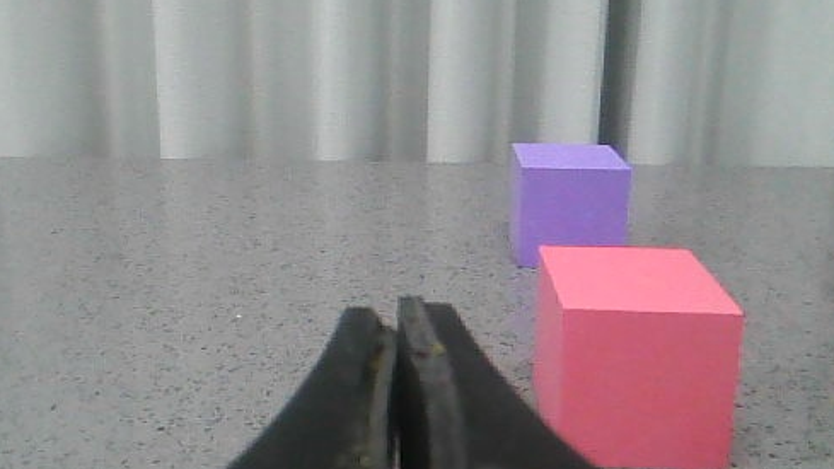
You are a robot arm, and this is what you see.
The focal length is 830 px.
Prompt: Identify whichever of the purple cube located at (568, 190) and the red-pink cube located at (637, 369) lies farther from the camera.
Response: The purple cube

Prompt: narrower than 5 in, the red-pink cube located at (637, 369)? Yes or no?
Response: Yes

